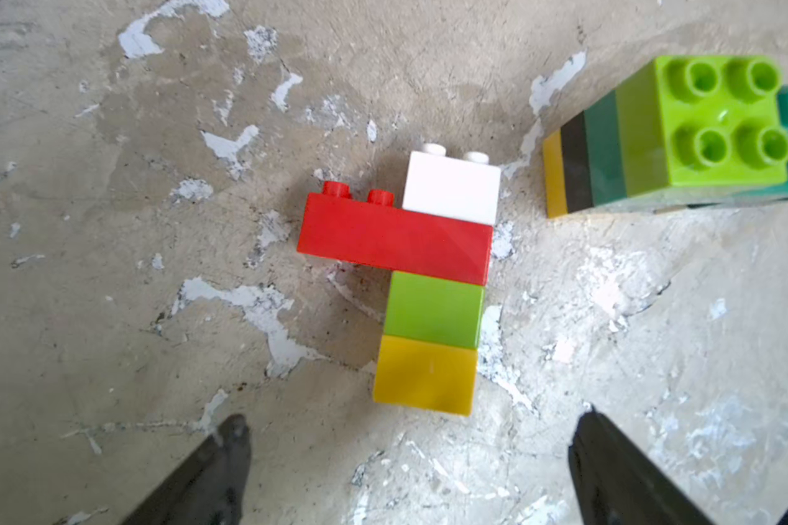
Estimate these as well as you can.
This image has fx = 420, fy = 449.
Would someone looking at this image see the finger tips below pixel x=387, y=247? yes
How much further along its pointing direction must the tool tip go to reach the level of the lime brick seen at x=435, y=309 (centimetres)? 4.6 centimetres
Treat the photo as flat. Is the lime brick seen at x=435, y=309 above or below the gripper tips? above
